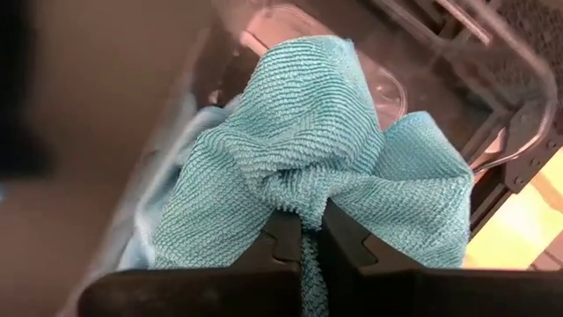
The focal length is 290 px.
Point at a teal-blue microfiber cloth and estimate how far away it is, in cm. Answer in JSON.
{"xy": [307, 167], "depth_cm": 9.5}
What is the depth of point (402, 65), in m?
0.242
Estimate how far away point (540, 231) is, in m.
0.307
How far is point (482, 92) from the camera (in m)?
0.256
